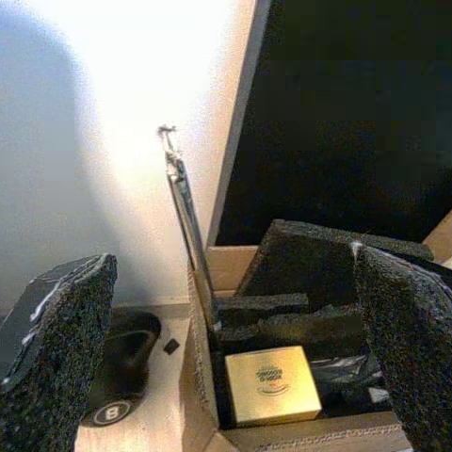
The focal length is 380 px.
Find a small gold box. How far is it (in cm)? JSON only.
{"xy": [272, 384], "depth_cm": 42.2}
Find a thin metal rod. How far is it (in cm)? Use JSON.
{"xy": [185, 206], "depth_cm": 38.1}
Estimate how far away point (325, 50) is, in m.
0.31
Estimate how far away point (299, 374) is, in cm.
42.7
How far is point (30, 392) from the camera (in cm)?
6.3
